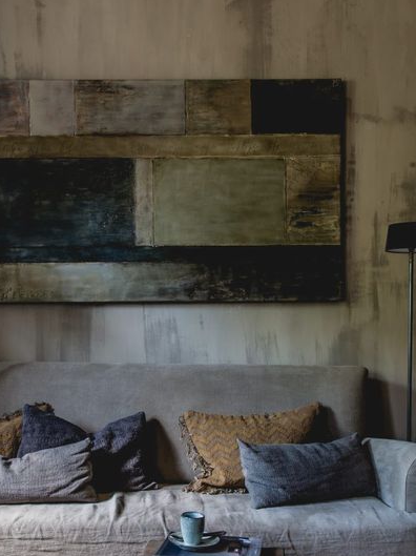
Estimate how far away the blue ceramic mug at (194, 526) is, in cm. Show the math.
Edges: (192, 511), (192, 546)
Actual size ≈ 10.2 cm
Apparent size = 546 − 511 = 35 px
Focal length ≈ 660 px
Distance = focal length × actual size / apparent size = 660 × 10.2 / 35 = 192.3 cm
